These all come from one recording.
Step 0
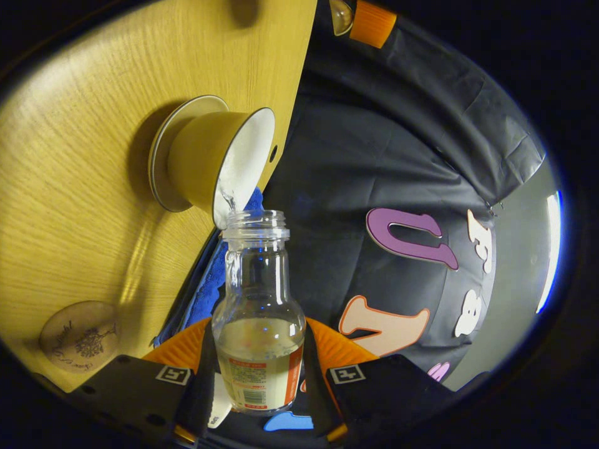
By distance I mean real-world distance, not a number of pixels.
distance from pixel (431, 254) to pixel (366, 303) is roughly 28 cm
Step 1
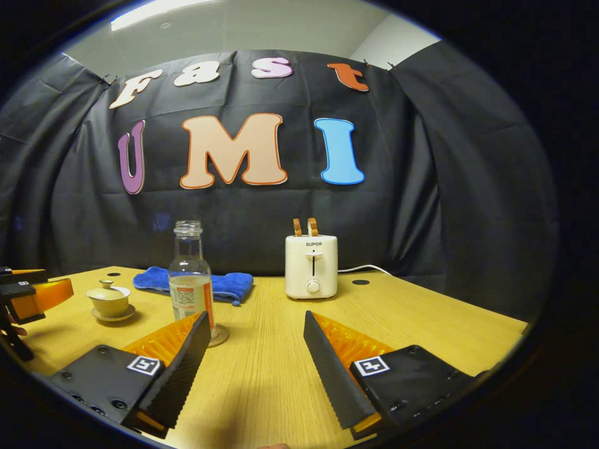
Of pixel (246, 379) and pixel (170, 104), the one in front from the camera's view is pixel (246, 379).
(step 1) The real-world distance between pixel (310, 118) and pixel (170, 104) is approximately 65 cm.
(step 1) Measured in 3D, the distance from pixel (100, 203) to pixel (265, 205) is 83 cm.
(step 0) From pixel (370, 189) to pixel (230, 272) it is 72 cm.
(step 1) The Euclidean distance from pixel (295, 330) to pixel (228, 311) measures 17 cm.
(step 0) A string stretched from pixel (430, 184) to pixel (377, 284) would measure 64 cm.
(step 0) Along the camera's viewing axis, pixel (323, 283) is 56 cm out.
